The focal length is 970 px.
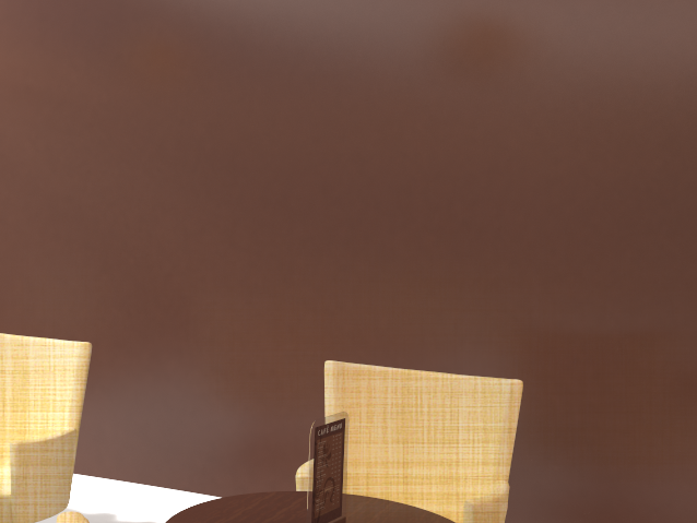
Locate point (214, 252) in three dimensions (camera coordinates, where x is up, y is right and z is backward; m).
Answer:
(0.04, -0.68, -4.87)

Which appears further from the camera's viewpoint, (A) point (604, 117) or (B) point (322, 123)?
(B) point (322, 123)

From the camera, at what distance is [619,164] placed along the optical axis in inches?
158

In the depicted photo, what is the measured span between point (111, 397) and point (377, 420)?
2.00 metres

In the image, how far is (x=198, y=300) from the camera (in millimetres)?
4916

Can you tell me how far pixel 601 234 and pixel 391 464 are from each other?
1.30 m

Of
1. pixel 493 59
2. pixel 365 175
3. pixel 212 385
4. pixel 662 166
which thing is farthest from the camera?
pixel 212 385

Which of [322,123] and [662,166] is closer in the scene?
[662,166]

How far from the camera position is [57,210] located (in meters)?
5.16

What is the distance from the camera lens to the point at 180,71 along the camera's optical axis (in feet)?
16.1

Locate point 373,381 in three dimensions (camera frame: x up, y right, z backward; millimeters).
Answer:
(-452, 91, -3659)

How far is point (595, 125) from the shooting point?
160 inches

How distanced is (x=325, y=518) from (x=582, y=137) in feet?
7.11

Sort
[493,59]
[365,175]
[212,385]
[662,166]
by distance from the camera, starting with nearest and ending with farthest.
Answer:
[662,166]
[493,59]
[365,175]
[212,385]

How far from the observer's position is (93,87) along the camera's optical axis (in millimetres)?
5069

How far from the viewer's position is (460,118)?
4361 mm

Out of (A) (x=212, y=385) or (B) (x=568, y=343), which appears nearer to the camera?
(B) (x=568, y=343)

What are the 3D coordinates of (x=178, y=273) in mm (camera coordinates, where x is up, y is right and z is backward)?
(-62, -876, -4946)

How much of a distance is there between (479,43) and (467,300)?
113 cm

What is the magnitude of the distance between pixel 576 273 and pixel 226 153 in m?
1.81

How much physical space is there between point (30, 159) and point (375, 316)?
214 centimetres

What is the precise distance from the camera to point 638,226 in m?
3.98

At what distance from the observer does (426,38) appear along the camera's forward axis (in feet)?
14.5
